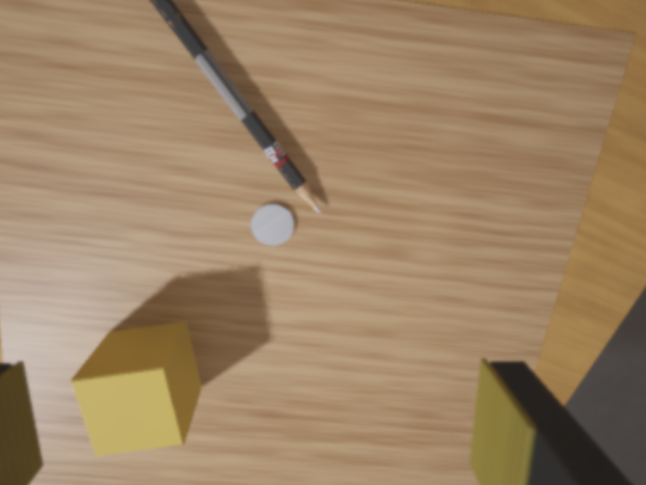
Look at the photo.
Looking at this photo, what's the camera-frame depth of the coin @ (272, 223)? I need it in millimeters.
Approximately 190 millimeters.
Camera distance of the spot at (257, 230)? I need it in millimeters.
Around 190 millimeters.
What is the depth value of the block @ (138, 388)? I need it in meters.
The camera is 0.171 meters from the block @ (138, 388).
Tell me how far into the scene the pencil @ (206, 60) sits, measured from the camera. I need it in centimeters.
Estimated at 16.2 centimeters.
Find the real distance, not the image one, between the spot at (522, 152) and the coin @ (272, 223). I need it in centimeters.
Around 11.5 centimeters.
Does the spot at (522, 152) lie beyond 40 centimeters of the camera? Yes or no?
no
